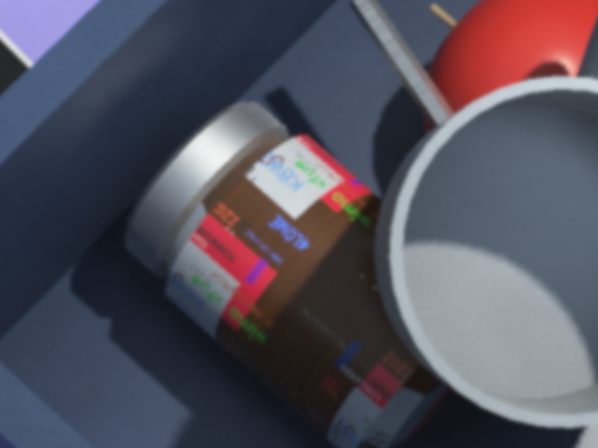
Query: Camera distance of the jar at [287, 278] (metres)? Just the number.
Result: 0.735
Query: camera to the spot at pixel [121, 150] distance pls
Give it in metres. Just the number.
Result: 0.758
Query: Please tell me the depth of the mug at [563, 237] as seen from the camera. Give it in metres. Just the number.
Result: 0.723
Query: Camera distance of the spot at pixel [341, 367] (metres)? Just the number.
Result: 0.731
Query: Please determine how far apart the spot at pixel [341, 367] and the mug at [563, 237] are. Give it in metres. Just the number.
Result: 0.070
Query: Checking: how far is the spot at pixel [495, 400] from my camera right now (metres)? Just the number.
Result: 0.649
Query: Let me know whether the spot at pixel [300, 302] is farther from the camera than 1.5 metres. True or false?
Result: false
